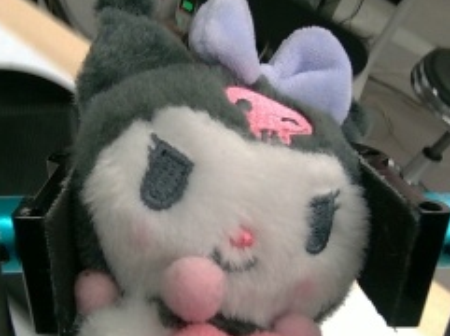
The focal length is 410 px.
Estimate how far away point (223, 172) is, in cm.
7.6
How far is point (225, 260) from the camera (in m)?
0.073
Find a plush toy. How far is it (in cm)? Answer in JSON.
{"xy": [215, 189], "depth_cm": 7.5}
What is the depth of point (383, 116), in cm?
159.0
